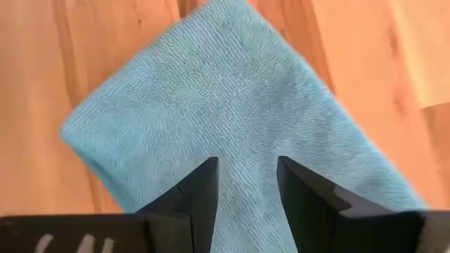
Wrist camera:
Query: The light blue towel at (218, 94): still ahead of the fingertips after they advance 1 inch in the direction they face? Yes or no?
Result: Yes.
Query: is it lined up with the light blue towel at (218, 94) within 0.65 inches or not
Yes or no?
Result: No.
